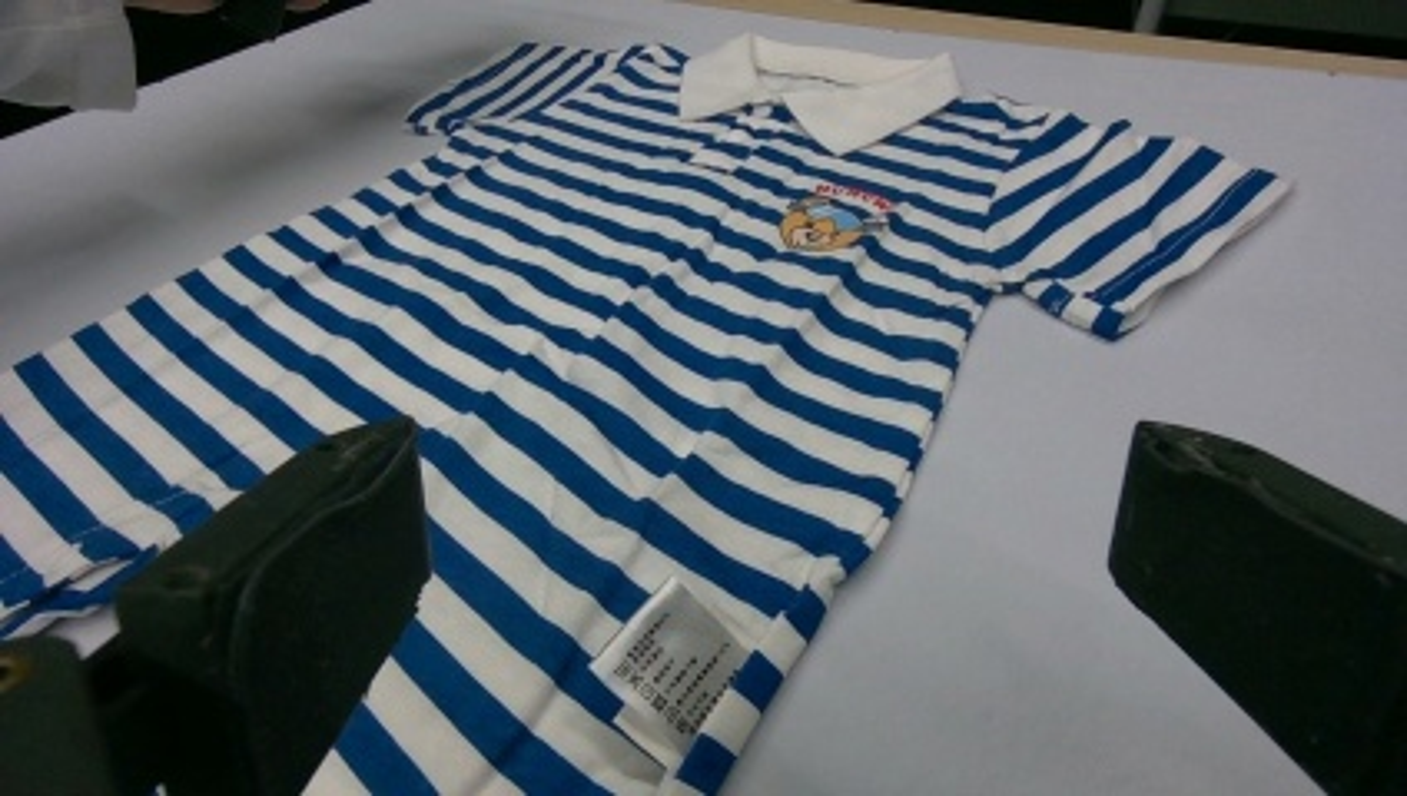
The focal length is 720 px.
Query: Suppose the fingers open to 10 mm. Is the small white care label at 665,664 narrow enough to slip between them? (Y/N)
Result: N
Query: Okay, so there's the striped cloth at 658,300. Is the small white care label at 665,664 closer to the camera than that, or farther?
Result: closer
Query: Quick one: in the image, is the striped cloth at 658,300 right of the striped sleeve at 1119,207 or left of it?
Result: left
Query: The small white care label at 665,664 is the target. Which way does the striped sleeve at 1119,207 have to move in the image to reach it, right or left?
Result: left
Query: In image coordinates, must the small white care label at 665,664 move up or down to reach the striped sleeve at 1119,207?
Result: up
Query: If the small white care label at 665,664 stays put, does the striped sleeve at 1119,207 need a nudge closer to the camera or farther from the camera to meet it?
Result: closer
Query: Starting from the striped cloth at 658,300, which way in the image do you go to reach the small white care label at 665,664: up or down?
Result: down
